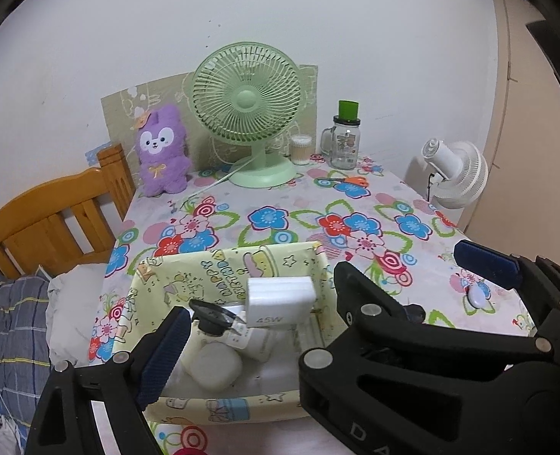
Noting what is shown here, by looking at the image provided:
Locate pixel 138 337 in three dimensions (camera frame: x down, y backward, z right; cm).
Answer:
(9.9, -17.1, -13.0)

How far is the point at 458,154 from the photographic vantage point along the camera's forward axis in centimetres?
68.5

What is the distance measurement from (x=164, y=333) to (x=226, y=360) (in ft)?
0.456

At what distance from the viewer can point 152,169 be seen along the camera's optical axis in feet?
1.605

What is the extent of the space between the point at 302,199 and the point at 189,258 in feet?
1.033

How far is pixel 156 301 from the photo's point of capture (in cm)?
22.5

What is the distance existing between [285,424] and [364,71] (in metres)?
0.839

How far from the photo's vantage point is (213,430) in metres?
0.162

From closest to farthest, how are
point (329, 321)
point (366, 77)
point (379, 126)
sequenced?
1. point (329, 321)
2. point (366, 77)
3. point (379, 126)

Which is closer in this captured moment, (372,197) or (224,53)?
(224,53)

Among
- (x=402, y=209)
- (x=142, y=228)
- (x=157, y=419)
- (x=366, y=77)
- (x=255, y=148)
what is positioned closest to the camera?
(x=157, y=419)

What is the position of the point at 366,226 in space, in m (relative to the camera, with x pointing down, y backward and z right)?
(-0.003, -0.417, 0.160)

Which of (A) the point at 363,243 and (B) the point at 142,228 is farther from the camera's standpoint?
(B) the point at 142,228

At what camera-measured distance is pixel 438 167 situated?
27.32 inches

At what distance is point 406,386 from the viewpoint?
0.041 meters

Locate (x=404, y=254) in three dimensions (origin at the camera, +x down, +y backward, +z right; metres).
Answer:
(0.043, -0.356, 0.210)

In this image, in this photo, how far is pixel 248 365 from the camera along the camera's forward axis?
218mm

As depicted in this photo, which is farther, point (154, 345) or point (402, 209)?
point (402, 209)

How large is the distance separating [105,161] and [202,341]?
541 mm

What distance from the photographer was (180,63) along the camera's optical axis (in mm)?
447

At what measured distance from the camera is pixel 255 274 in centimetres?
24.6

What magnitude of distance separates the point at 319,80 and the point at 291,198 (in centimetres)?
38.3

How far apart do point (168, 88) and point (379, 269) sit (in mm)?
619
